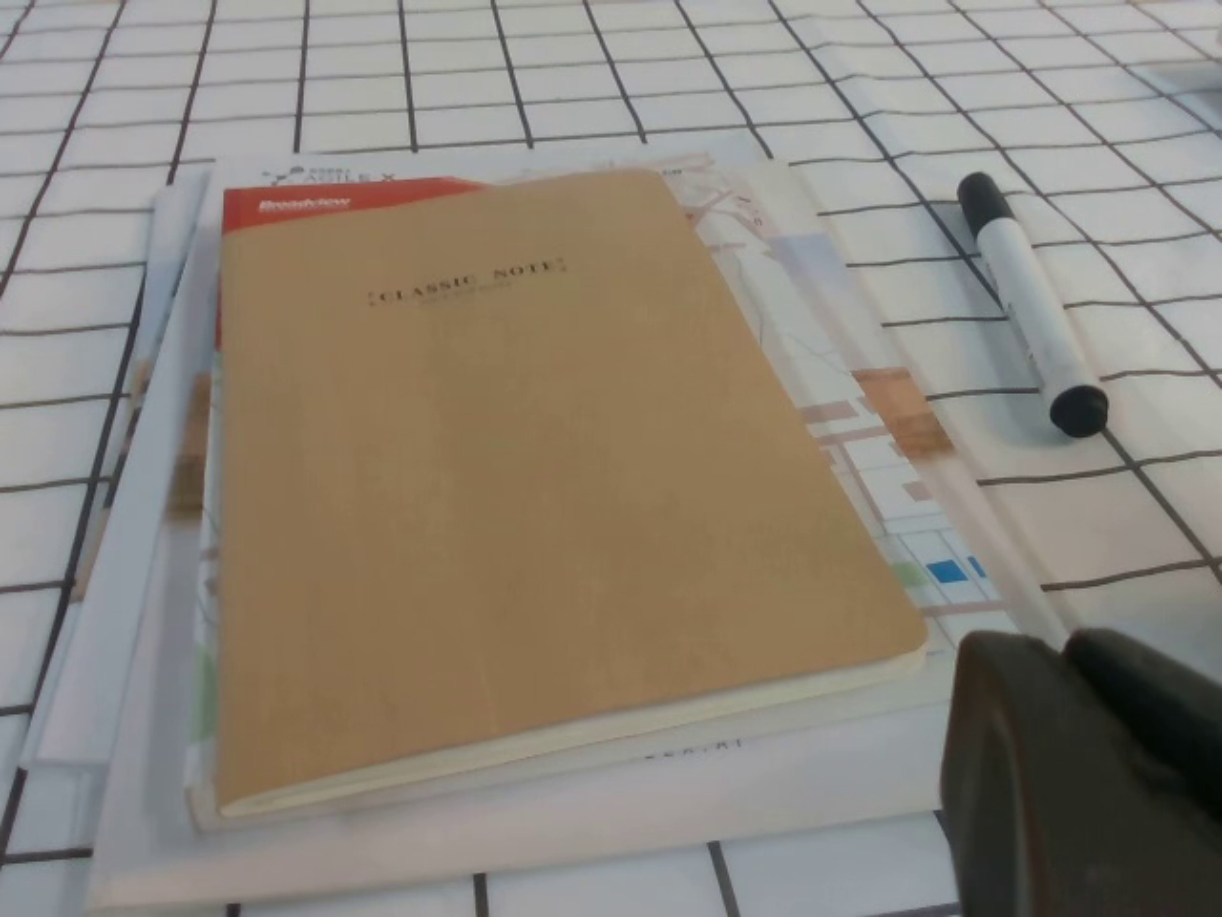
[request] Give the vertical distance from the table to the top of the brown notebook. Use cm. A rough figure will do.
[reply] 4 cm.
